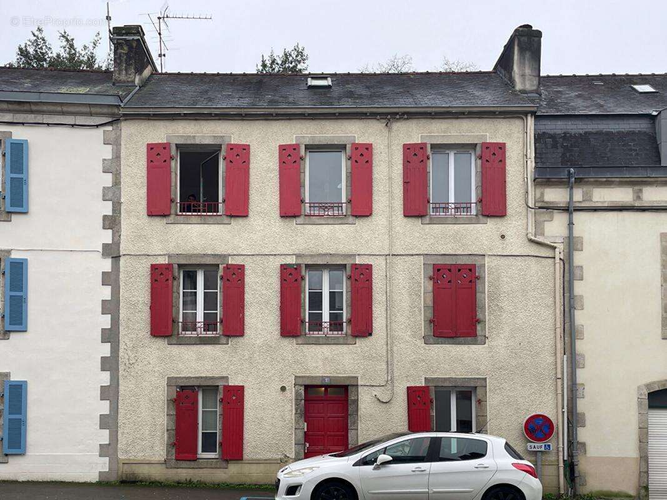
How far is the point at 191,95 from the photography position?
51.9ft

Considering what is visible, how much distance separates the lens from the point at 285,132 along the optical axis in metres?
14.9

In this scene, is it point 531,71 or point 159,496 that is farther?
point 531,71

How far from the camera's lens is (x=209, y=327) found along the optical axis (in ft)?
48.4

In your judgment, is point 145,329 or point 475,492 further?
point 145,329

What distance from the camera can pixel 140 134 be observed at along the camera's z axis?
14.9 m

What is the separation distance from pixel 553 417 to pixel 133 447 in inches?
316

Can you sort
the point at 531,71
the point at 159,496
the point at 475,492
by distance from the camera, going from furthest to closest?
the point at 531,71 → the point at 159,496 → the point at 475,492

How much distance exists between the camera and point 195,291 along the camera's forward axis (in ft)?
48.7

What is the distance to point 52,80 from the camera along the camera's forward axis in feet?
56.7

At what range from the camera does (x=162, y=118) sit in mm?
14852

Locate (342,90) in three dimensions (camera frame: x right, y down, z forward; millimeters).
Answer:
(189, -3427, 16188)

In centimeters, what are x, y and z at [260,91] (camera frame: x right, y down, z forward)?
(-156, -342, 1620)

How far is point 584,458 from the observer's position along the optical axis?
14.4m

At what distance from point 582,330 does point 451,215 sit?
11.1 feet

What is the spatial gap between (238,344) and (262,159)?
3.66 m

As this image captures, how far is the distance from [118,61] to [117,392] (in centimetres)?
709

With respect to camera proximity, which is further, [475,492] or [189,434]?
[189,434]

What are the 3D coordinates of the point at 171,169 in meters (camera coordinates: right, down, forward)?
(-3.17, -1.59, 14.73)

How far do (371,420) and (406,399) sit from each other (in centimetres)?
79

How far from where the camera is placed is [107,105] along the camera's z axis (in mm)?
14719

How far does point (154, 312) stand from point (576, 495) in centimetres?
874

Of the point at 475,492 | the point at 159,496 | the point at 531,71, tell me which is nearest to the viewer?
the point at 475,492
